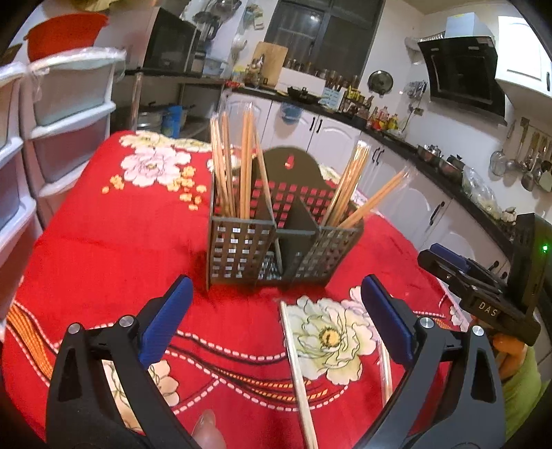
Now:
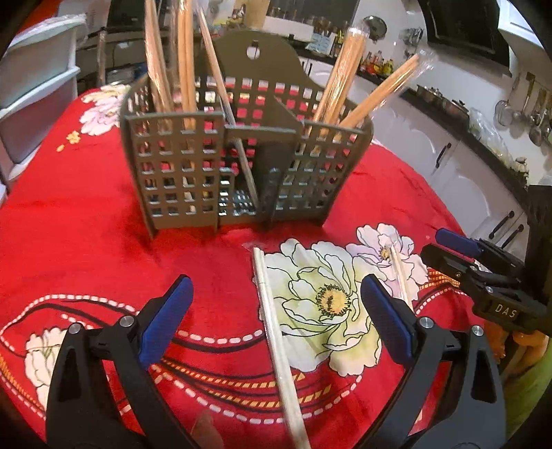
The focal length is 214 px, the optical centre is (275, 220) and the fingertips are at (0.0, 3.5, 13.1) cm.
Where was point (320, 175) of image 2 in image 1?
[327, 256]
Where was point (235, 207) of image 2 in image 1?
[268, 273]
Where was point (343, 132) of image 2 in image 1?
[344, 231]
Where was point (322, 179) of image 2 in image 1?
[328, 257]
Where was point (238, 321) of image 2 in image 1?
[270, 346]
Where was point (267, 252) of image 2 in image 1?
[288, 304]
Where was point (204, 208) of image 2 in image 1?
[248, 274]
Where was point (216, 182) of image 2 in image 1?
[260, 259]
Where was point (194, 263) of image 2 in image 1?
[240, 309]
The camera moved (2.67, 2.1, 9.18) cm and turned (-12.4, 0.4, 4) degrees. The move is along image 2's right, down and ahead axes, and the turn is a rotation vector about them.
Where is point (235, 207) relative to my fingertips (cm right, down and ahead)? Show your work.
Match in image 1: (268, 273)
Lens distortion: small
Corrected for the turn = (268, 273) rotated by (12.4, -0.4, -4) degrees = (269, 226)
Parallax in x = 269 - 235 = 34 px
Pixels from centre = 269 - 275 = -6 px
Depth = (focal length * move right - pixels from centre * move ahead) / parallax = (214 * 2.67 - (-6) * 9.18) / 34 = (571.38 - (-55.08)) / 34 = 626.46 / 34 = 18.4 cm
Right of the camera = (x - centre x) * depth / focal length = (235 - 275) * 18.4 / 214 = -3.4 cm
Down from the camera = (y - centre y) * depth / focal length = (207 - 220) * 18.4 / 214 = -1.1 cm
Offset = (right, down, depth) - fingertips = (-3.4, -1.1, 18.4) - (0.0, 3.5, 13.1) = (-3.4, -4.6, 5.3) cm
Between the fingers? no
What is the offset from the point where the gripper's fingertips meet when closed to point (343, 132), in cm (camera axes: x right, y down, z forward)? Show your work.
Match in image 1: (344, 231)
Lens distortion: too large to triangulate
Depth by eye: about 14.2 cm
Right of the camera: about 5.0 cm
Down from the camera: about -6.5 cm
Offset = (right, down, depth) - fingertips = (5.0, -6.5, 14.2) - (0.0, 3.5, 13.1) = (5.0, -10.0, 1.1) cm
Between the fingers? no
